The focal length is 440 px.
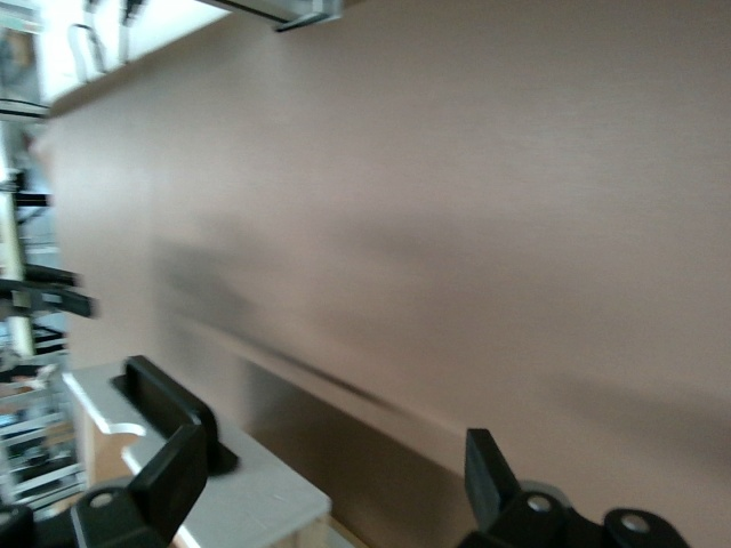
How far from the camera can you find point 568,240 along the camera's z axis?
0.249 m

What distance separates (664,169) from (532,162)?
0.223 feet

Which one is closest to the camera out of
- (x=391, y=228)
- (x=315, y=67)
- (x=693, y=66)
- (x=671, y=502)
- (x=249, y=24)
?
(x=693, y=66)

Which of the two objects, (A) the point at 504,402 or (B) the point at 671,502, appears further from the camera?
(A) the point at 504,402

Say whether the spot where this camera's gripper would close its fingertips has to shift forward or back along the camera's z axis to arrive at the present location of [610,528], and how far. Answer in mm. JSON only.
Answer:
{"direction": "back", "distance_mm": 69}

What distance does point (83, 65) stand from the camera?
0.911m

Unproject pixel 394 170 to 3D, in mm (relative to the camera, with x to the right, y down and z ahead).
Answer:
(20, -80, 337)

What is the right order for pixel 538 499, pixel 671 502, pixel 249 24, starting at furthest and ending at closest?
pixel 249 24 > pixel 671 502 > pixel 538 499

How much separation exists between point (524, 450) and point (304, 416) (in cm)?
25.6

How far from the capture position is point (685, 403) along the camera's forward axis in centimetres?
21.8

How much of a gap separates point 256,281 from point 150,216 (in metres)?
0.345

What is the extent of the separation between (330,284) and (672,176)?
27.7cm

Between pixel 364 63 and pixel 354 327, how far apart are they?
218 mm

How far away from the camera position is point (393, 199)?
0.342 meters

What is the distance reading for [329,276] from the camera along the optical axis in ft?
1.351

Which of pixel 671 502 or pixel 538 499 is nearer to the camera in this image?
pixel 538 499

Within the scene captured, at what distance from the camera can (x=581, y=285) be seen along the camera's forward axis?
0.247 meters

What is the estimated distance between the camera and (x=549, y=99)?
0.810 feet

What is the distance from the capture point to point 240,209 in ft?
1.699

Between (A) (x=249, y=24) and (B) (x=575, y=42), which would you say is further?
(A) (x=249, y=24)

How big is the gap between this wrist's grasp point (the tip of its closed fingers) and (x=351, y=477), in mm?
293

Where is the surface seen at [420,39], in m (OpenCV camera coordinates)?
(0.036, -0.164, 0.305)

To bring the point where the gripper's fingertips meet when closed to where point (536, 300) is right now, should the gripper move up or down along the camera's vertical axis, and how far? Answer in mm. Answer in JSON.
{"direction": "up", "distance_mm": 45}

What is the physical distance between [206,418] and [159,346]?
1.774ft

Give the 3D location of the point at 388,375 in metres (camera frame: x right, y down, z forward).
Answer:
(0.017, 0.083, 0.368)

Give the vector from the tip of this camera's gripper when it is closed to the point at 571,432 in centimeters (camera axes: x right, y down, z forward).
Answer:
(13.2, 3.3, 9.7)

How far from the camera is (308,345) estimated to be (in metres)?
0.451
